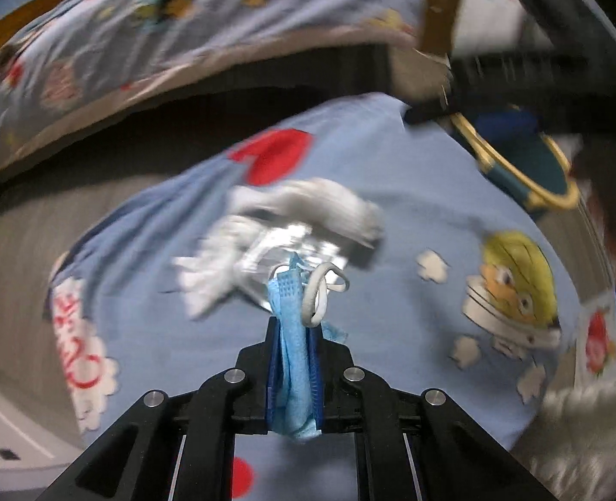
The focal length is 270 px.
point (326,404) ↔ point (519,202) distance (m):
0.329
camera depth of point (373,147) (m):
0.280
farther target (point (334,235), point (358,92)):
point (358,92)
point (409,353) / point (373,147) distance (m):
0.218
